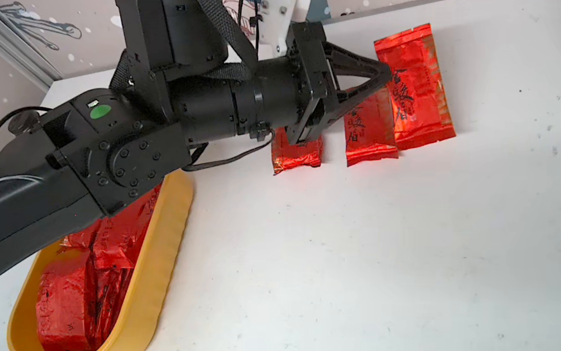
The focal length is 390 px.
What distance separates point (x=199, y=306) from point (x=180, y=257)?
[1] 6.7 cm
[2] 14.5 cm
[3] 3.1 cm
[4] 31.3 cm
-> 1
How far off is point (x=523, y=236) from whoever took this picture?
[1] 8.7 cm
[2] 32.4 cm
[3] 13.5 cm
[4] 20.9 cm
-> 2
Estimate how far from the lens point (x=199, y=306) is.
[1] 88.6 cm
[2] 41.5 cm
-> 2
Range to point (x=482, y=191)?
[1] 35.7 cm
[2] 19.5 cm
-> 1
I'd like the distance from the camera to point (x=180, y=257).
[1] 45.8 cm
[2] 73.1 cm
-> 1
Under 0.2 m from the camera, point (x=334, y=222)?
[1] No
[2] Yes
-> 1
